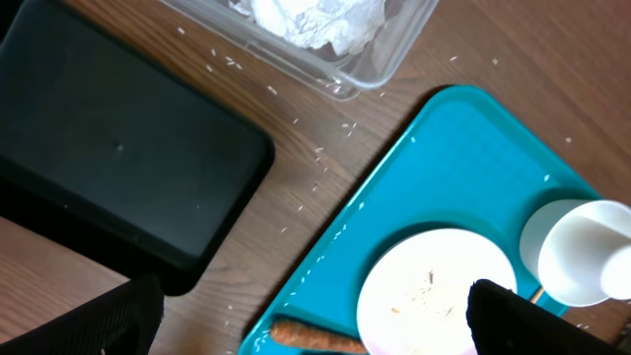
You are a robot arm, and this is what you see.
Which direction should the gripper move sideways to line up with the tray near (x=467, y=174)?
Right
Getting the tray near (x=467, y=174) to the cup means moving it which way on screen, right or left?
Right
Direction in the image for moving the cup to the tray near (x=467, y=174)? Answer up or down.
Up
